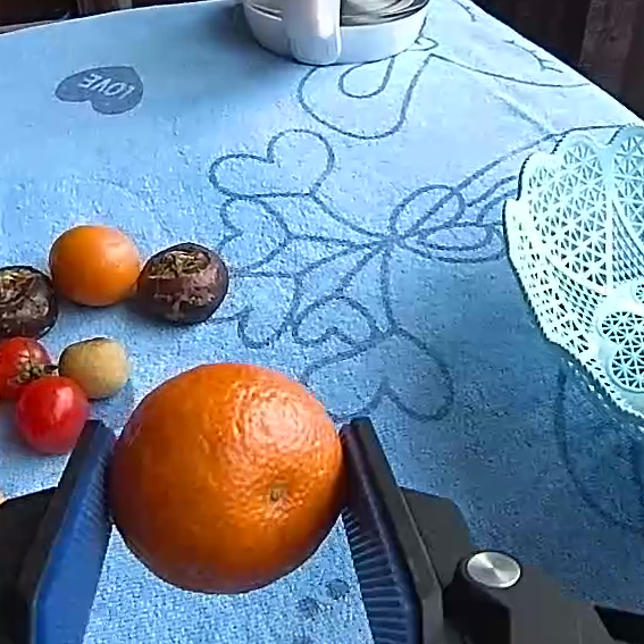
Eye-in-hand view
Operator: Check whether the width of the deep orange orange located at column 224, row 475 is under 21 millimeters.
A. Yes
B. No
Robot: B. No
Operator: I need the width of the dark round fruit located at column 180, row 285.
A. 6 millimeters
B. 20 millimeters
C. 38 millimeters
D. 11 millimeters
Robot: C. 38 millimeters
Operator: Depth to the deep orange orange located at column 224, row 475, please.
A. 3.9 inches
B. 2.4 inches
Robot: A. 3.9 inches
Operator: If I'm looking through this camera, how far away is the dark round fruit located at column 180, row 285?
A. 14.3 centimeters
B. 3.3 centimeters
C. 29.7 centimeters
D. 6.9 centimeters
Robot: C. 29.7 centimeters
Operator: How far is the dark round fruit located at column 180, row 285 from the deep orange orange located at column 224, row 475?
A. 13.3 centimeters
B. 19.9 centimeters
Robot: B. 19.9 centimeters
